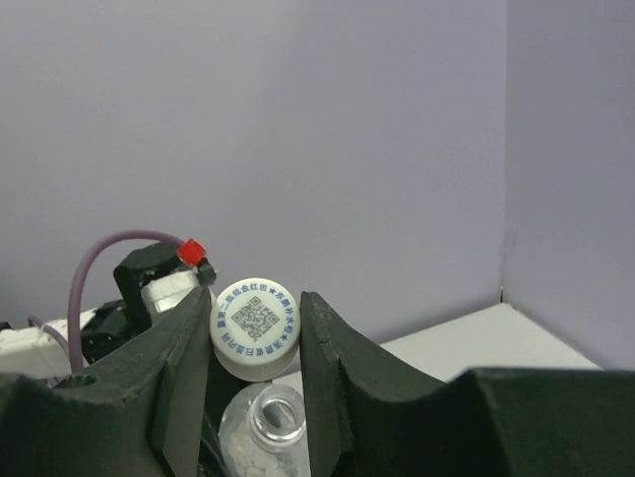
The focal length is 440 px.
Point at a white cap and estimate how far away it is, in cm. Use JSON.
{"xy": [256, 312], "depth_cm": 14.6}
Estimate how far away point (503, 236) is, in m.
0.95
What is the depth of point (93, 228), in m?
0.72
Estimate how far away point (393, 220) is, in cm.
86.4
